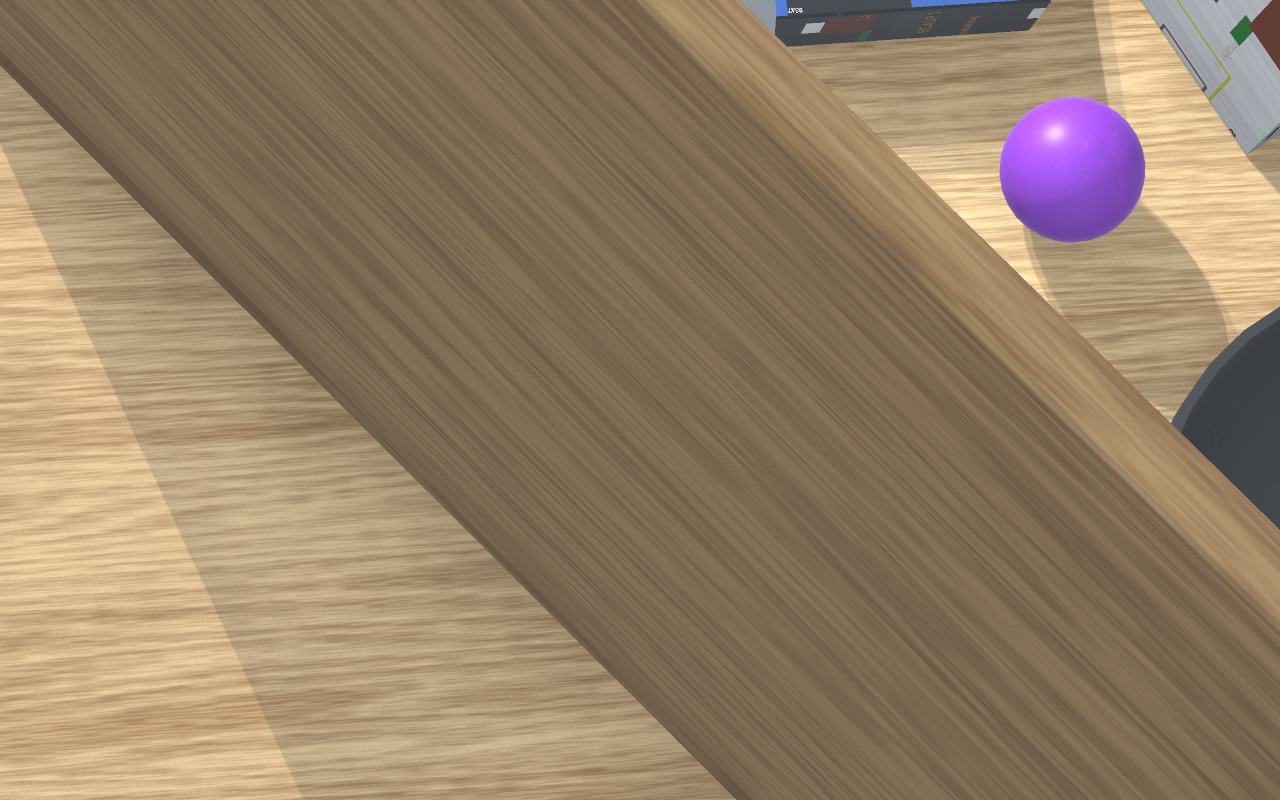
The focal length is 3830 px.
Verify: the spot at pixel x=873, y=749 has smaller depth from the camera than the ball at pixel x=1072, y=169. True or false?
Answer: True
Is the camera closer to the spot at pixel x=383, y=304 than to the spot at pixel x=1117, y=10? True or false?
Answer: True
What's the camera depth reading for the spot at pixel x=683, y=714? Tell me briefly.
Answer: About 106.2 centimetres.
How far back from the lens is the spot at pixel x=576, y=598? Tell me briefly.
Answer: Estimated at 105.7 centimetres.
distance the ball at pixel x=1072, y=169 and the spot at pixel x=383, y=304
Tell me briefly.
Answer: About 23.3 centimetres, straight-line.
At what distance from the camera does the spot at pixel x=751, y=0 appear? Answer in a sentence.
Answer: It's roughly 92.5 centimetres from the lens.
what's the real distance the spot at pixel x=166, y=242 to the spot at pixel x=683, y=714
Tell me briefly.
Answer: Somewhere around 20.4 centimetres.
